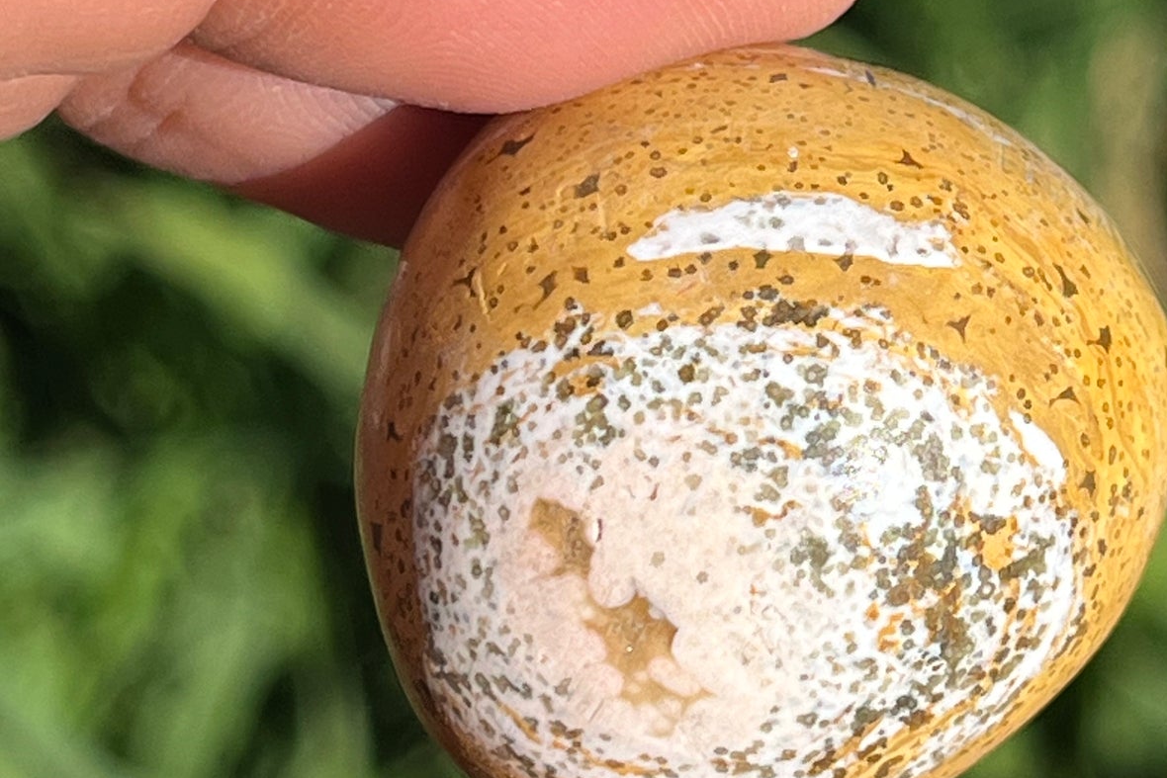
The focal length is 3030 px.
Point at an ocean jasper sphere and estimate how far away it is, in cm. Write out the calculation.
Pixel: (753, 448)
Edge pixels: (404, 670), (1108, 224)
Apparent size = √((1108 − 404)² + (670 − 224)²) = 833 px
True size ≈ 3.0 cm
Distance from the camera = focal length × true size ÷ apparent size = 3030 × 3.0 ÷ 833 = 10.9 cm
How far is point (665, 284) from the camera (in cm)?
10.8
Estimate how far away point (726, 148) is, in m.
0.111
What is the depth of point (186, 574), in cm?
14.7
